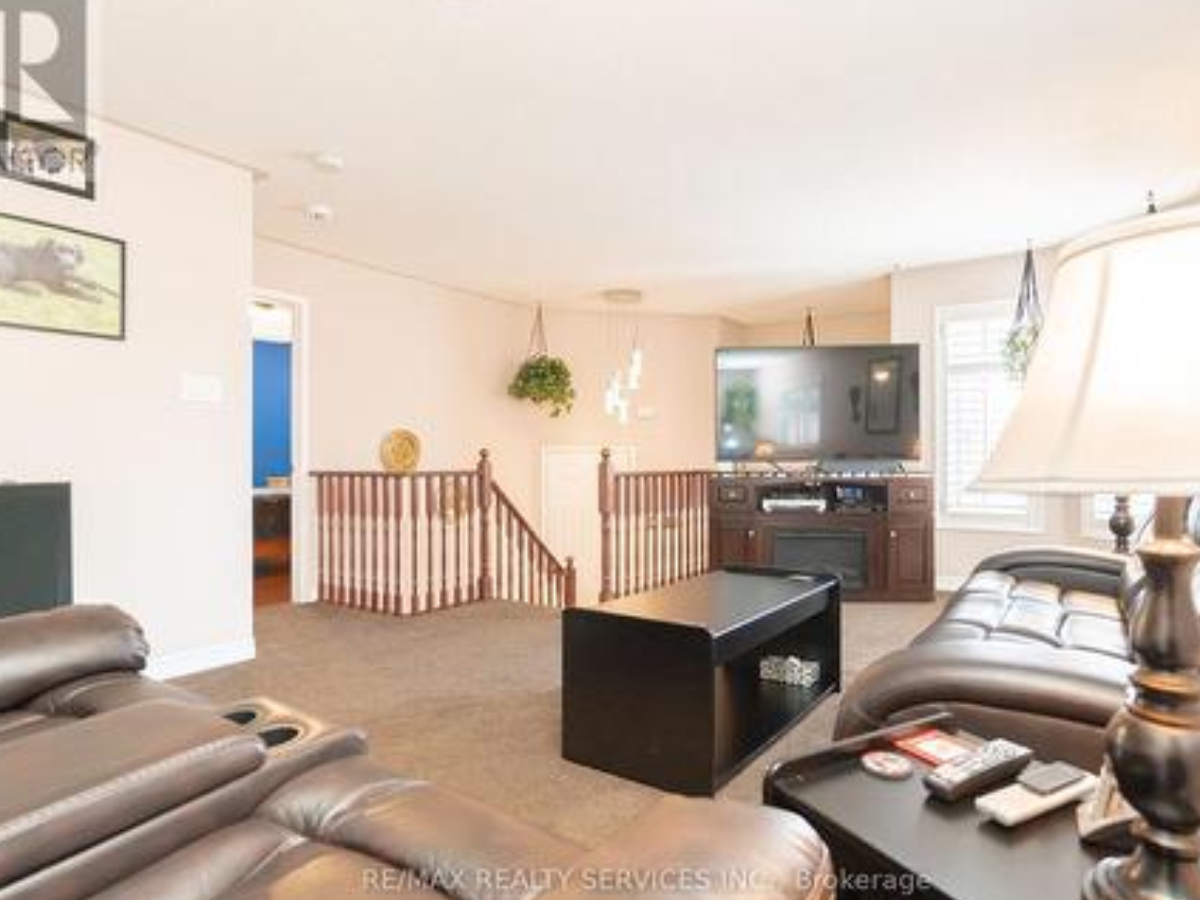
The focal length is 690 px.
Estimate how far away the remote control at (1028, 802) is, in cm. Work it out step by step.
Edge pixels: (984, 817), (1090, 773)
Physical span parallel to the image plane ≈ 16.8 cm
Apparent span = √((1090 − 984)² + (817 − 773)²) = 115 px
Distance = focal length × physical span ÷ apparent span = 690 × 16.8 ÷ 115 = 100.8 cm
